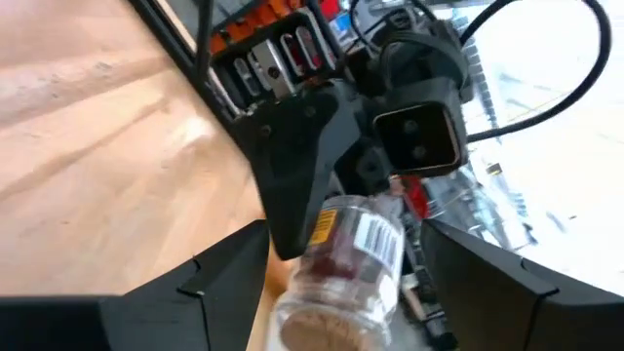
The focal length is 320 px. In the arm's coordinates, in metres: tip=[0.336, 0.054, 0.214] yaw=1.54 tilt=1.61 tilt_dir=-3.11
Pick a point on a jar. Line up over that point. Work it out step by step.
Jar: pixel (343, 262)
Going straight down, the gripper lands at: (306, 252)
Error right in the image: about 0.009 m
Error up in the image: about -0.003 m
Image right, in the arm's axes = (cos(yaw), sin(yaw)) = (cos(1.54), sin(1.54)) = (0.031, 1.000)
Image up, in the arm's axes = (-sin(yaw), cos(yaw)) = (-1.000, 0.031)
Move = error right * image right + error up * image up = 0.009 * (0.031, 1.000) + (-0.003) * (-1.000, 0.031) = (0.003, 0.009) m
Target = tip + move = (0.336, 0.054) + (0.003, 0.009) = (0.339, 0.063) m
Length of the move = sqrt(0.003^2 + 0.009^2) = 0.009 m
Lined up already (within 0.02 m)? 0.009 < 0.02, so yes
